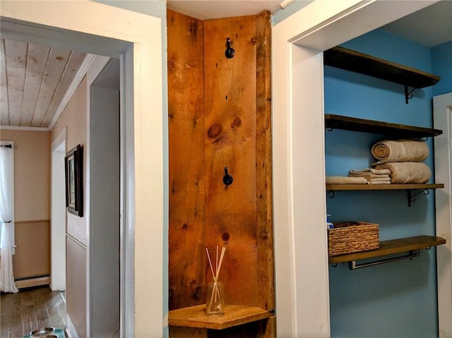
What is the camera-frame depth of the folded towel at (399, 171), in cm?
179.6
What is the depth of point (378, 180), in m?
1.69
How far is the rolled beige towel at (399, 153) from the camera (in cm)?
181.8
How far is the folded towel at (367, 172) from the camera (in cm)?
171.5
